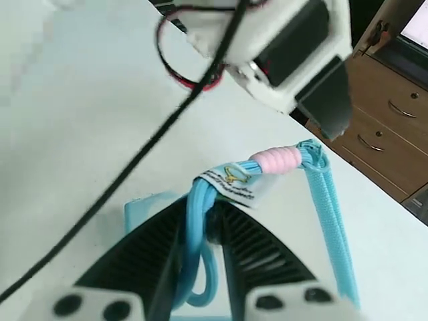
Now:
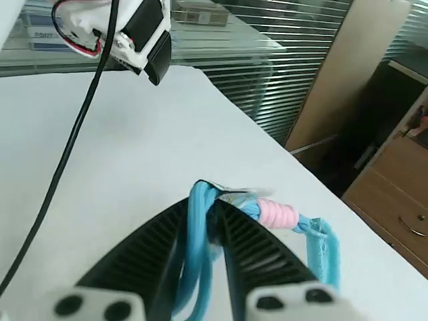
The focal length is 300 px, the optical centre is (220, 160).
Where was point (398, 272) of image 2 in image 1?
[354, 184]
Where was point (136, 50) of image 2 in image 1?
moved
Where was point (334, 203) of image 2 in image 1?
[294, 127]
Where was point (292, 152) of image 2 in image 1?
hidden
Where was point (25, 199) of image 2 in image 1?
out of view
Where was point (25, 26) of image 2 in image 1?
out of view
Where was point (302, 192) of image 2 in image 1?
[262, 119]
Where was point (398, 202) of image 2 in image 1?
[357, 121]
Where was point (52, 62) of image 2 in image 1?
out of view
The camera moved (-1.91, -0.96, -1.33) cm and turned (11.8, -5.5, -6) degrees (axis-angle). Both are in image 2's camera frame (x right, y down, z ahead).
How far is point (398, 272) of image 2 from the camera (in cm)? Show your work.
Match in image 1: (354, 184)
Lens distortion: small
With the camera's turn undone = (354, 184) rotated by (-11.8, 5.5, 6) degrees = (390, 268)
Parallax in x = 390 - 398 = -8 px, too small to triangulate
Depth by eye ≈ 45.4 cm
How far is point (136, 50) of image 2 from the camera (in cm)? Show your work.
Match in image 1: it moved, so can't triangulate
Depth by eye ≈ 18.9 cm
